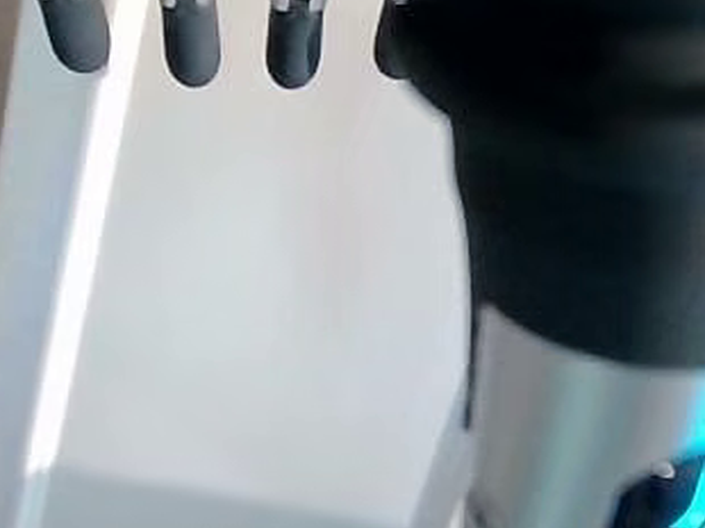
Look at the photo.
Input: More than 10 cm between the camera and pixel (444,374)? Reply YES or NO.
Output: YES
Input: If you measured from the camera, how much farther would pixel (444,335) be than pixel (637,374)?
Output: 13.8 cm, approximately.
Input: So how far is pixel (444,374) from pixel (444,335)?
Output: About 1.1 cm.
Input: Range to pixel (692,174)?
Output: It's about 5.4 cm away.
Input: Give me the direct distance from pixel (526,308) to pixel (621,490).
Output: About 2.1 cm.
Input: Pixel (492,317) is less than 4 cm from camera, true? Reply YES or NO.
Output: NO
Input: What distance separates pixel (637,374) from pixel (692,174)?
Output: Estimated: 1.8 cm.
